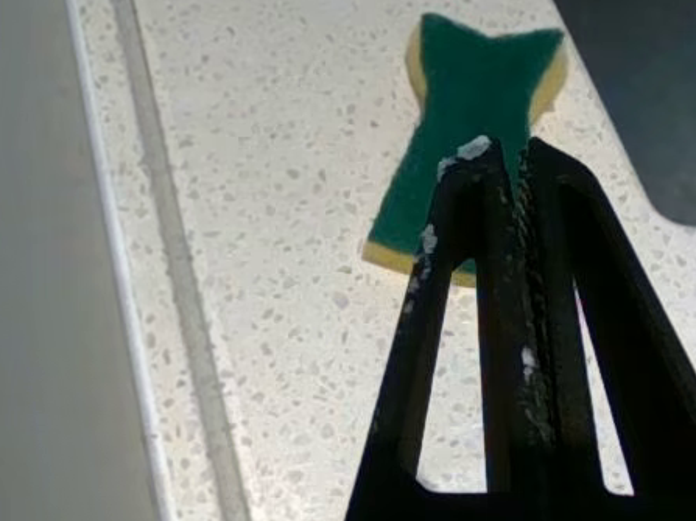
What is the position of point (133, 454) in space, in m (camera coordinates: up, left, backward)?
(-0.047, 0.052, -0.253)

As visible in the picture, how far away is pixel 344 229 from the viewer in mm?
342

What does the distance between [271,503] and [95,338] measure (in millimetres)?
82

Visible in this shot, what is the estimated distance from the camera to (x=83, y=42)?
13.11 inches

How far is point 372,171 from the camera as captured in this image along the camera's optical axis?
0.352 meters

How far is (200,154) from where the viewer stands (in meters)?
0.362

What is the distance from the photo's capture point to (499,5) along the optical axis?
0.381 metres

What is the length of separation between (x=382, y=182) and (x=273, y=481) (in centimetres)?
10.7

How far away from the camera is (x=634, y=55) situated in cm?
63.7

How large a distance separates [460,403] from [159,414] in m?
0.091

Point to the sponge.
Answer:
[471, 117]

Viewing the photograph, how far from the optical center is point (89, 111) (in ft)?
1.044

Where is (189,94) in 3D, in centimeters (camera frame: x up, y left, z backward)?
(6.2, 5.8, -37.6)

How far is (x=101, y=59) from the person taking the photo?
0.331 m
